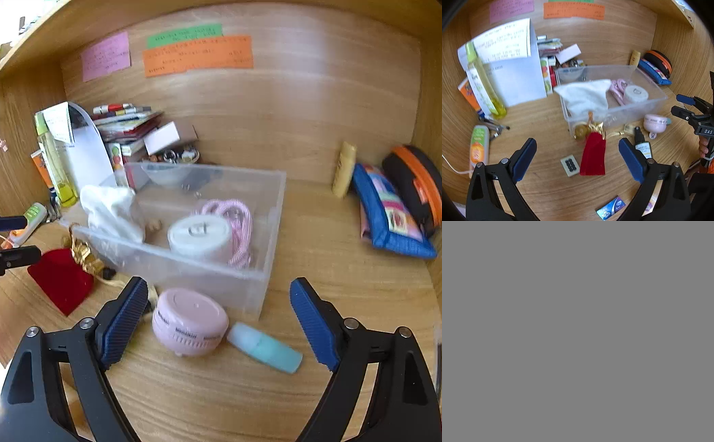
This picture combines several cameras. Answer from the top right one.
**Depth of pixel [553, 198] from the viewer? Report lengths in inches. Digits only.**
5.0

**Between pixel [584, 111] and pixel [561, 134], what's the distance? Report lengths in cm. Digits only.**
6.7

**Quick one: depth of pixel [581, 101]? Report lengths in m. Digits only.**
0.205

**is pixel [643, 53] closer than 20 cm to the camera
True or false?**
false

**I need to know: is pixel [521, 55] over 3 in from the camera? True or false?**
true

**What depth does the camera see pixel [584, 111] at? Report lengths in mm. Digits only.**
206

